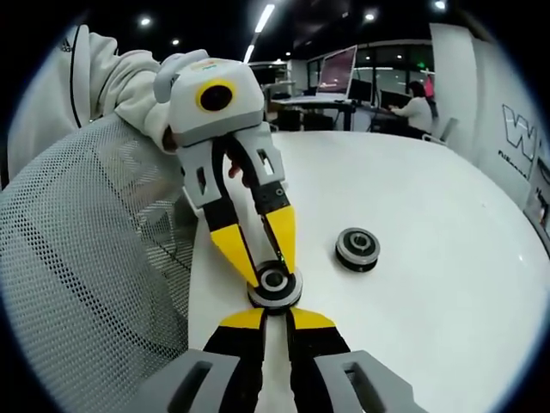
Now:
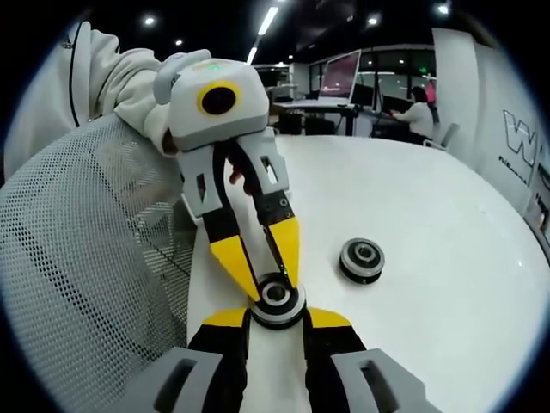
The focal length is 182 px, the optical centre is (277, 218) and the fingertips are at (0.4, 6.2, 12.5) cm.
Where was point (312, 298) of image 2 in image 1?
[307, 286]
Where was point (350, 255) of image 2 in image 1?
[345, 243]
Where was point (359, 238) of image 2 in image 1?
[355, 228]
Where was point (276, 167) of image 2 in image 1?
[272, 159]
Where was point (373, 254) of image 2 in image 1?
[368, 242]
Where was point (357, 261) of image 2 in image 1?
[352, 250]
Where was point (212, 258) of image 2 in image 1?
[212, 246]
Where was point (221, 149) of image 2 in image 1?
[219, 143]
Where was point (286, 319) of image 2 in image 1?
[284, 305]
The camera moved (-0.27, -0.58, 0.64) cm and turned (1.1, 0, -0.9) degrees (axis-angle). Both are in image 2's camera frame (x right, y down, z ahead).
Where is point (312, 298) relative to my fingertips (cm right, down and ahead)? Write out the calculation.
Match in image 1: (307, 286)
Lens distortion: small
Without the rotation = (307, 286) rotated by (-1.1, 0, 0.9) degrees = (306, 290)
Disparity in y = 290 - 298 = -8 px, too small to triangulate
Depth ~ 13.6 cm
Right of the camera ~ 2.8 cm
Down from the camera ~ 6.4 cm
From the fingertips = (right, down, depth) - fingertips = (2.8, 6.4, 13.6) - (0.4, 6.2, 12.5) = (2.4, 0.2, 1.1) cm
Between the fingers? maybe
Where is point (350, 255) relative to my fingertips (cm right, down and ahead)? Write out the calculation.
Match in image 1: (345, 243)
Lens distortion: small
Without the rotation = (345, 243) rotated by (-1.1, 0, 0.9) degrees = (345, 248)
Disparity in y = 248 - 255 = -7 px, too small to triangulate
Depth ~ 14.6 cm
Right of the camera ~ 6.3 cm
Down from the camera ~ 3.1 cm
From the fingertips = (right, down, depth) - fingertips = (6.3, 3.1, 14.6) - (0.4, 6.2, 12.5) = (5.9, -3.1, 2.1) cm
Between the fingers? no
